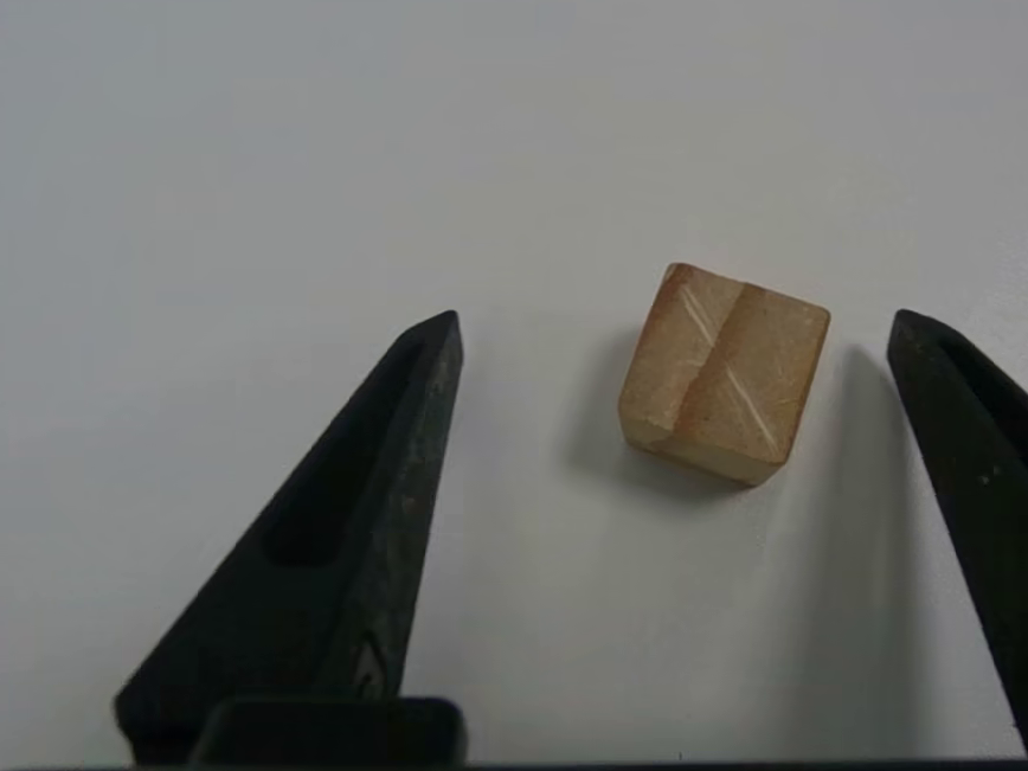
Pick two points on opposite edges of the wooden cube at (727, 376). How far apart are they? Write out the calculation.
True span ≈ 2.6 cm
Opposite edges: (637, 347), (804, 402)
Span in pixels = √((804 - 637)² + (402 - 347)²) = 176 px
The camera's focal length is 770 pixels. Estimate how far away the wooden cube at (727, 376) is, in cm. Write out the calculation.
Depth = focal length × true span / span in pixels = 770 × 2.6 / 176 = 11.4 cm
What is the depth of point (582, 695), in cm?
12.5
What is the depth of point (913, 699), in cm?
12.1
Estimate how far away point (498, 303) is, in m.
0.147
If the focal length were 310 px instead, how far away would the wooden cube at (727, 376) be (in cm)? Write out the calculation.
Depth = focal length × true span / span in pixels = 310 × 2.6 / 176 = 4.6 cm
